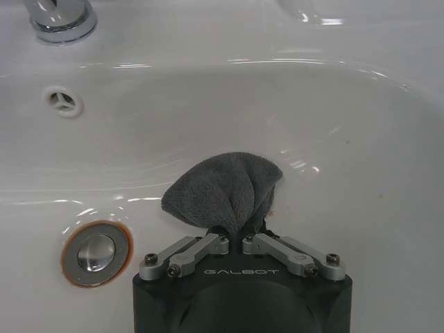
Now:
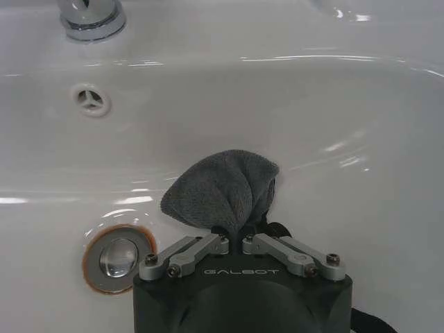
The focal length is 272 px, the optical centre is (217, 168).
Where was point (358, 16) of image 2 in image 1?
[324, 20]
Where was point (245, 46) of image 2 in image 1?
[213, 50]
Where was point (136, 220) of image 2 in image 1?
[112, 215]
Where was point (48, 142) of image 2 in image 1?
[23, 142]
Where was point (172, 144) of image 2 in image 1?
[146, 143]
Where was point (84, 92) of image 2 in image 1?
[55, 94]
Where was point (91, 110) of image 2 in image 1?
[64, 111]
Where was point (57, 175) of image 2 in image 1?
[33, 174]
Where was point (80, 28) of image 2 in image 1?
[50, 30]
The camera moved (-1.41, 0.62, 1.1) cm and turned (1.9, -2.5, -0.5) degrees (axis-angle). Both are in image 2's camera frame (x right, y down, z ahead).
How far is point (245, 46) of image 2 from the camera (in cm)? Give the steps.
In image 1: (213, 50)
Lens distortion: small
Without the rotation = (213, 50) rotated by (-1.9, 2.5, 0.5) degrees = (226, 61)
Parallax in x = 226 - 245 = -19 px
Pixels from centre = 226 - 217 = 9 px
Depth = (focal length * move right - pixels from centre * move ahead) / parallax = (272 * (-1.41) - 9 * 1.1) / (-19) = (-383.52 - 9.9) / (-19) = -393.42 / (-19) = 20.7 cm
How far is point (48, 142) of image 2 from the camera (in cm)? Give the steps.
In image 1: (23, 142)
Lens distortion: small
Without the rotation = (23, 142) rotated by (-1.9, 2.5, 0.5) degrees = (41, 150)
Parallax in y = 150 - 142 = 8 px, too small to triangulate
Depth by eye ≈ 23.5 cm
